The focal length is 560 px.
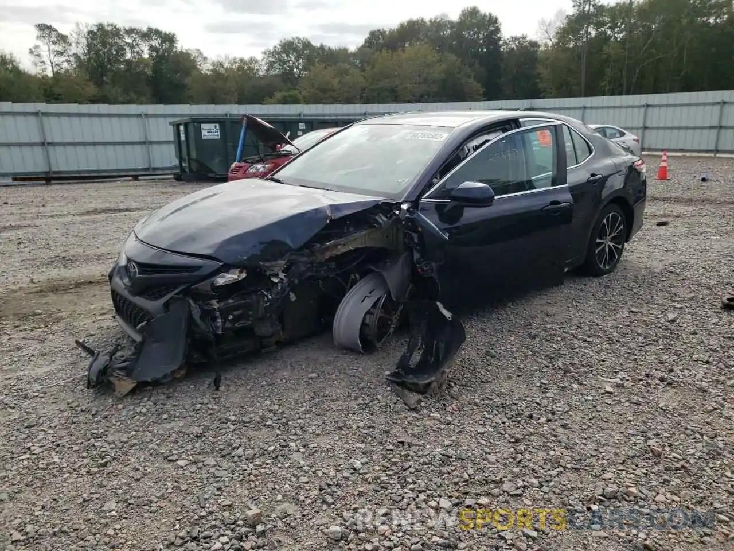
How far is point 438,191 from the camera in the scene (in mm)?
3908

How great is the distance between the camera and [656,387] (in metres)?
3.42

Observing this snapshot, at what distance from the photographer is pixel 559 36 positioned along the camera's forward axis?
5625 centimetres

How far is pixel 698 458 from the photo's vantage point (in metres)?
2.74

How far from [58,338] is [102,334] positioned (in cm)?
31

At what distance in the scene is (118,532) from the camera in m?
2.25

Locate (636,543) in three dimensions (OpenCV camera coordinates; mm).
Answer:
(1069, 1063, 2215)

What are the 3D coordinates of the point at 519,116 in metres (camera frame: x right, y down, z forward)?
(1.28, -1.33, 4.66)

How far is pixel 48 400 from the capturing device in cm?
323

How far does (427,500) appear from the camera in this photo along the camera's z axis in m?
2.45

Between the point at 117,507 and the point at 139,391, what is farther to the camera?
the point at 139,391

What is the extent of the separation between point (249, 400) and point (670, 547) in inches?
85.0

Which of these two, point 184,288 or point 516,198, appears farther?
point 516,198

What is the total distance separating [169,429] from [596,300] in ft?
12.1

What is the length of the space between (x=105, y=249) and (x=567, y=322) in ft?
19.4

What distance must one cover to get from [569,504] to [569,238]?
2915 mm

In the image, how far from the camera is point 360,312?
3664 millimetres

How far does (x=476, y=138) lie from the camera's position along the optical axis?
4262 mm

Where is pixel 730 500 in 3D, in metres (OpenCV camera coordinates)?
(1.60, 0.99, 2.45)

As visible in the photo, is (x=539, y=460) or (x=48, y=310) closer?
(x=539, y=460)

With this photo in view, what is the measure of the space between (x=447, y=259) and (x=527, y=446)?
4.79 ft

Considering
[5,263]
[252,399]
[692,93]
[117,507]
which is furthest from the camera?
[692,93]

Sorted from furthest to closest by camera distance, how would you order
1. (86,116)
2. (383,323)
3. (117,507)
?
(86,116) > (383,323) > (117,507)
